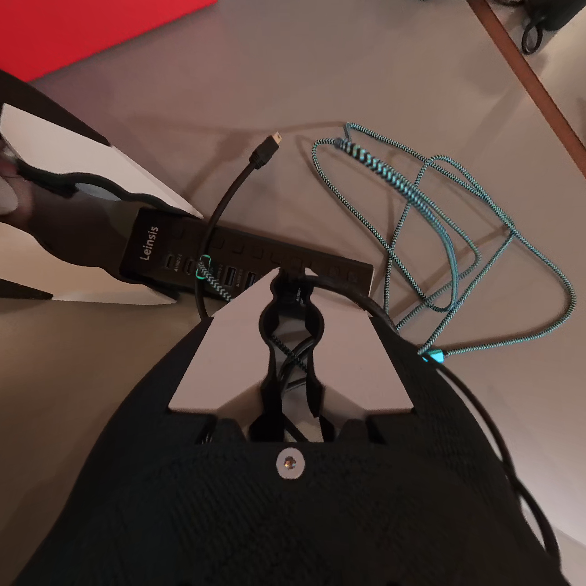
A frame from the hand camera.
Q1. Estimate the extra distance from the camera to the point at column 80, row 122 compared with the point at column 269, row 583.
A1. That's about 3.7 inches.

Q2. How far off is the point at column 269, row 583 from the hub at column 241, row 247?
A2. They're about 6.1 inches apart.

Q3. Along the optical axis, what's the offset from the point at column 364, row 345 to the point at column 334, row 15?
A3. 5.8 inches farther.

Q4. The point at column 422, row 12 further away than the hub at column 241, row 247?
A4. Yes

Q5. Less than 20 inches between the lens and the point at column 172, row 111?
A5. Yes

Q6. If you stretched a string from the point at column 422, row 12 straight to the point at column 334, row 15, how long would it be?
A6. I get 3.5 inches.

